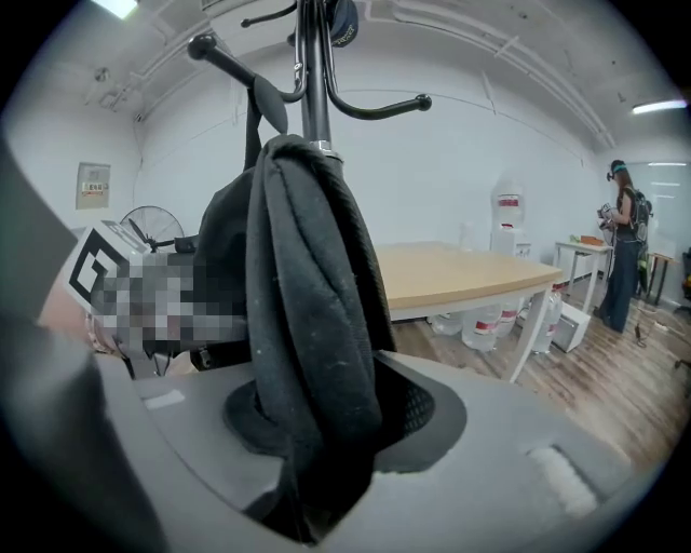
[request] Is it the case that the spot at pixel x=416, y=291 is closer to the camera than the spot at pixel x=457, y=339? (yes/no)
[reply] Yes
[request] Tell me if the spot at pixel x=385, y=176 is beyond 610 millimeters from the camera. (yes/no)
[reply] Yes
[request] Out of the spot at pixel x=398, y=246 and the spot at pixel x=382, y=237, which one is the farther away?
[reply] The spot at pixel x=382, y=237
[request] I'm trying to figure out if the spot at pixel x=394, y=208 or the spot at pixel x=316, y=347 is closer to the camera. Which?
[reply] The spot at pixel x=316, y=347
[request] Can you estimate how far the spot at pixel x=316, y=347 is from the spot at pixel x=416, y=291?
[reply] 337 millimeters
